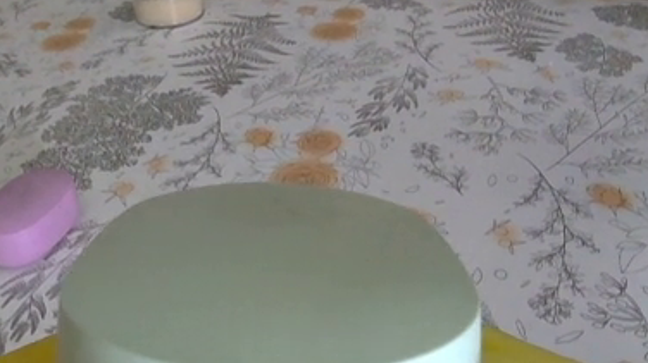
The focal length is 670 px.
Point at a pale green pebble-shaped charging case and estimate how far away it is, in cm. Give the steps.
Pixel: (271, 341)
Opposite edges: (59, 351), (481, 351)
Apparent size = 481 - 59 = 422 px
Actual size ≈ 3.4 cm
Distance from the camera = focal length × actual size / apparent size = 670 × 3.4 / 422 = 5.4 cm
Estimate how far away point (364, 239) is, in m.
0.068
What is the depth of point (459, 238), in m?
0.333
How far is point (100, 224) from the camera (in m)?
0.364
